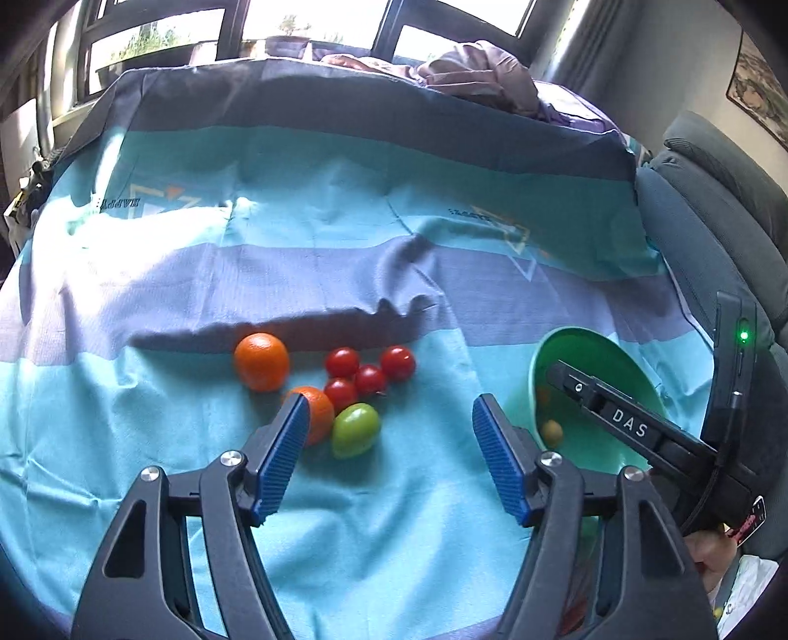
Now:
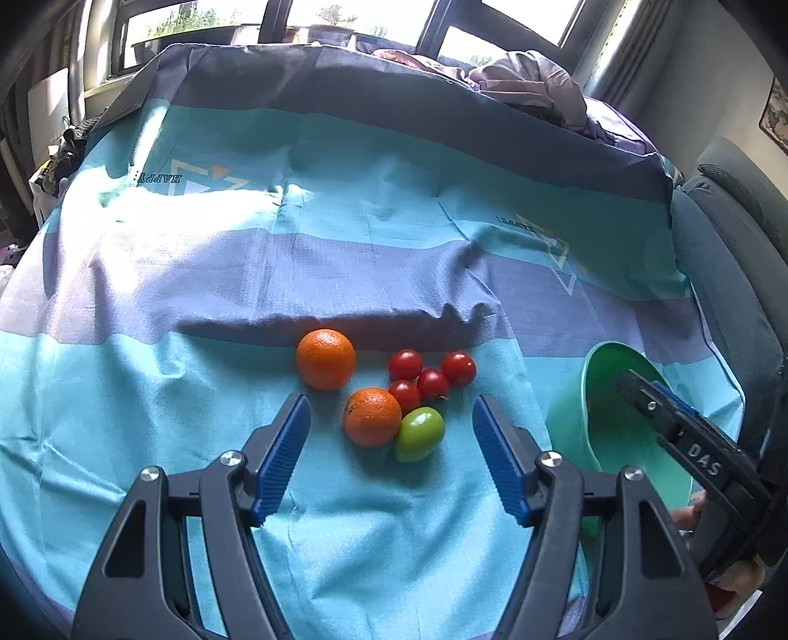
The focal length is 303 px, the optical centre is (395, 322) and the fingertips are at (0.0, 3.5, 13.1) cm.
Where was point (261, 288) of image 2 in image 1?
[206, 299]
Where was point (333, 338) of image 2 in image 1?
[264, 341]
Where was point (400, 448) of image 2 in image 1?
[335, 445]
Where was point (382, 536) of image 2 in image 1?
[325, 533]
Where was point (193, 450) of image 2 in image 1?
[148, 454]
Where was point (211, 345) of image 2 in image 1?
[161, 356]
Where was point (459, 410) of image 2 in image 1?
[402, 406]
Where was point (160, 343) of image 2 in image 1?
[118, 358]
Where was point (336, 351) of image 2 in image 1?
[266, 353]
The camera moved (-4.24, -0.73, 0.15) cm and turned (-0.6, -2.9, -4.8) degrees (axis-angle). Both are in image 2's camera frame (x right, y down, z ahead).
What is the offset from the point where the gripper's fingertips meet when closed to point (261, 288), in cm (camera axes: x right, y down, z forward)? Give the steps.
Same point in image 1: (206, 299)
Lens distortion: too large to triangulate
Depth ≈ 24.6 cm
Right of the camera ≈ -11.7 cm
Down from the camera ≈ -3.0 cm
Offset = (right, down, depth) − fingertips = (-11.7, -3.0, 24.6) − (0.0, 3.5, 13.1) = (-11.7, -6.5, 11.5) cm
Between the fingers? no
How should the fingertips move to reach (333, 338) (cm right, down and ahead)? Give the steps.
Same point in image 1: (264, 341)
Lens distortion: too large to triangulate
Depth ≈ 20.9 cm
Right of the camera = (x − centre x) × depth ÷ focal length = (333 − 395) × 20.9 ÷ 303 = -4.3 cm
Down from the camera = (y − centre y) × depth ÷ focal length = (338 − 322) × 20.9 ÷ 303 = 1.1 cm
Offset = (right, down, depth) − fingertips = (-4.3, 1.1, 20.9) − (0.0, 3.5, 13.1) = (-4.3, -2.4, 7.8) cm
Between the fingers? no
